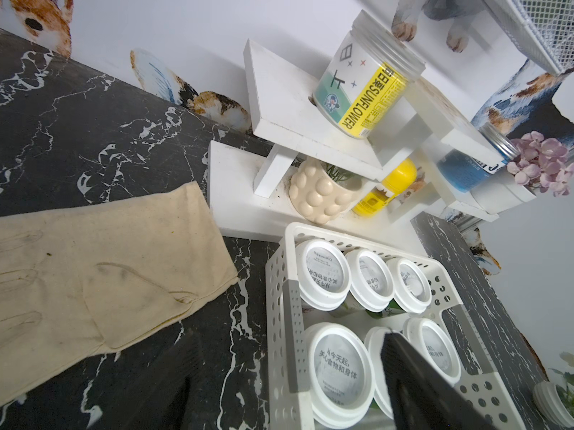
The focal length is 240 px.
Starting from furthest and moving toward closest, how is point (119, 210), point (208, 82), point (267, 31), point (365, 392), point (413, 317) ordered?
point (208, 82), point (267, 31), point (413, 317), point (119, 210), point (365, 392)

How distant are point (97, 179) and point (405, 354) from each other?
12.45 inches

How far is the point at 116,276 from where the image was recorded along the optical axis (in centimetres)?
21.3

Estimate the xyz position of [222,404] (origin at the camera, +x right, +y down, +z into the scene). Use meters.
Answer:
(-0.055, 0.152, 0.211)

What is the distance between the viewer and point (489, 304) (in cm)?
56.5

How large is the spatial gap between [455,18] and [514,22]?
0.403 feet

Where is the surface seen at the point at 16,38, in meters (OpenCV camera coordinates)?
(-0.350, -0.215, 0.319)

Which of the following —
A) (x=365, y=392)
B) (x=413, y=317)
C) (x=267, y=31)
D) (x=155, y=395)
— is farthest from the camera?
(x=267, y=31)

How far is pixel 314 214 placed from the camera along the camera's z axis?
0.361 metres

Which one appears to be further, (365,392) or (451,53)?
(451,53)

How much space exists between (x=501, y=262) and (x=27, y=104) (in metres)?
1.019

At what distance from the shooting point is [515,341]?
52.9 cm

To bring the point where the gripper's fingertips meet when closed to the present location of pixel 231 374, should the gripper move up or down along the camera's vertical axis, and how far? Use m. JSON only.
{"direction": "down", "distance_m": 0.089}

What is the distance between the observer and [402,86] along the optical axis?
9.02 inches

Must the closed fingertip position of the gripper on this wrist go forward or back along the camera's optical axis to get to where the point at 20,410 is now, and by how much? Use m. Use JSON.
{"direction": "back", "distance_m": 0.044}

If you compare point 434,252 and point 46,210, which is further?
point 434,252

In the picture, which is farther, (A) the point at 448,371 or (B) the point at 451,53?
(B) the point at 451,53

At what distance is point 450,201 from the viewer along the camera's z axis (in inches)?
13.83

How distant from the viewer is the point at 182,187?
0.295 meters

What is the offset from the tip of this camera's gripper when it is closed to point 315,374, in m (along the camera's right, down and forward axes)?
(0.020, 0.073, 0.100)

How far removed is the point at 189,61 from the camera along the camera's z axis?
0.374 meters

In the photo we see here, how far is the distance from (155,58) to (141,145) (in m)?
0.147

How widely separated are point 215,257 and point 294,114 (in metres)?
0.163

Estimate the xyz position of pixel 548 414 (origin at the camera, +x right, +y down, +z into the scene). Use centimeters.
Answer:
(46.6, 33.1, 41.7)

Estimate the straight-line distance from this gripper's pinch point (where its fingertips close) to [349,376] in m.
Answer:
0.159

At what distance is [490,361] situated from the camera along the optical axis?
32.4 centimetres
